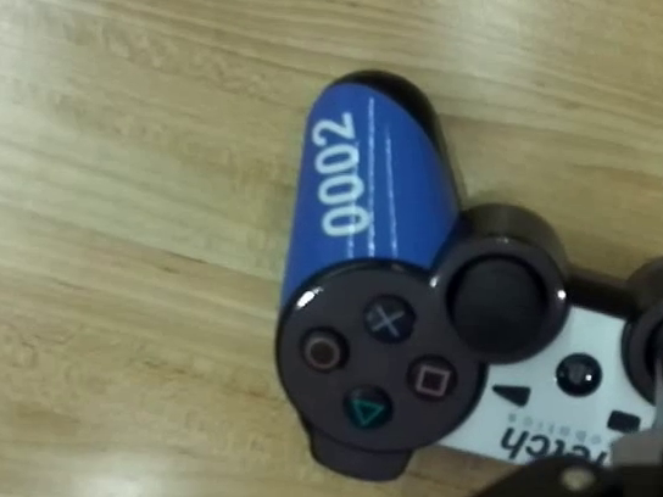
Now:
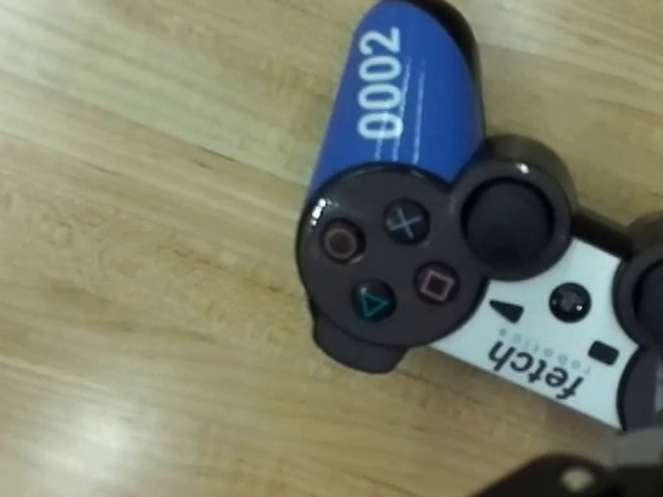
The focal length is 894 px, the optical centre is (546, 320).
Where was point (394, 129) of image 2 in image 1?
[362, 222]
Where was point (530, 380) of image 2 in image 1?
hidden
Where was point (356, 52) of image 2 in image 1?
[310, 145]
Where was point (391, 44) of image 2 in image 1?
[346, 131]
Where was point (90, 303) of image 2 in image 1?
[61, 425]
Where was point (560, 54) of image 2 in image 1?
[537, 121]
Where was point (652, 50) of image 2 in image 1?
[635, 108]
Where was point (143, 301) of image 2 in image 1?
[117, 418]
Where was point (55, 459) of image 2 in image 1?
out of view
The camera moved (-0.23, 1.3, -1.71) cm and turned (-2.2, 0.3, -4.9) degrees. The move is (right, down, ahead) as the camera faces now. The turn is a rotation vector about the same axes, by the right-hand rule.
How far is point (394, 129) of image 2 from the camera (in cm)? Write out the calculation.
In image 1: (362, 222)
Lens distortion: small
Corrected for the turn = (362, 222) rotated by (2.2, -0.3, 4.9) degrees = (367, 171)
Shift in y = 171 - 129 = 42 px
Pixels from centre = 171 - 320 = -149 px
Depth = (focal length · move down - pixels from centre · move ahead) / shift = (894 · 1.3 - (-149) · (-1.71)) / 42 = (1162.2 - 254.79) / 42 = 907.41 / 42 = 21.6 cm
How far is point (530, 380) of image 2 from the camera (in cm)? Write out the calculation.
In image 1: hidden, so can't triangulate
Depth by eye ≈ 23.7 cm
